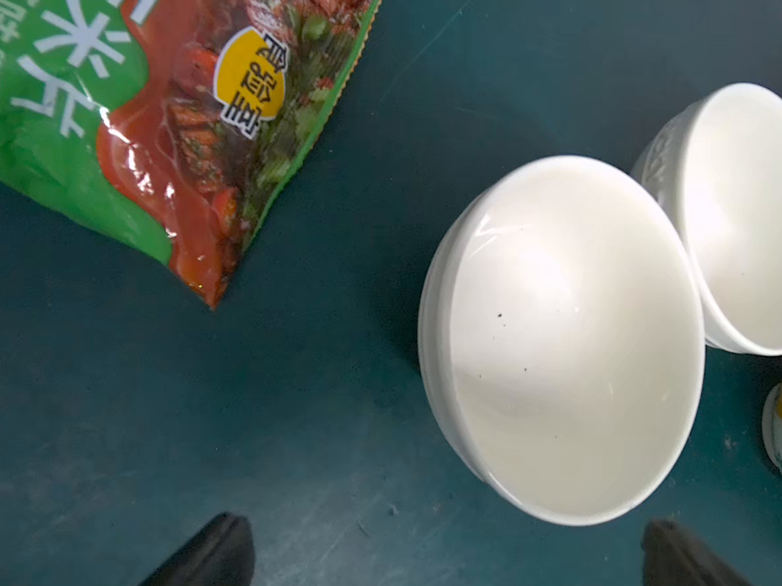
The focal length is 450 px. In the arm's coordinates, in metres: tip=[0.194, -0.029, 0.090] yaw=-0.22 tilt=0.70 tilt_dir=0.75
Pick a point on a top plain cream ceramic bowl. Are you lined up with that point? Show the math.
Top plain cream ceramic bowl: at (562, 354)
Spot straight below the gripper: (355, 455)
Gap right in the picture ≈ 0.091 m
Gap up in the picture ≈ 0.035 m
Picture right, in the arm's axes = (cos(yaw), sin(yaw)) = (cos(-0.22), sin(-0.22)) = (0.976, -0.218)
Picture up, in the arm's axes = (-sin(yaw), cos(yaw)) = (0.218, 0.976)
Move = gap right * picture right + gap up * picture up = 0.091 * (0.976, -0.218) + 0.035 * (0.218, 0.976) = (0.096, 0.014) m
Target = tip + move = (0.194, -0.029) + (0.096, 0.014) = (0.290, -0.015) m
Length of the move = sqrt(0.096^2 + 0.014^2) = 0.097 m
Lined up (within 0.02 m)? 0.097 >= 0.02, so no
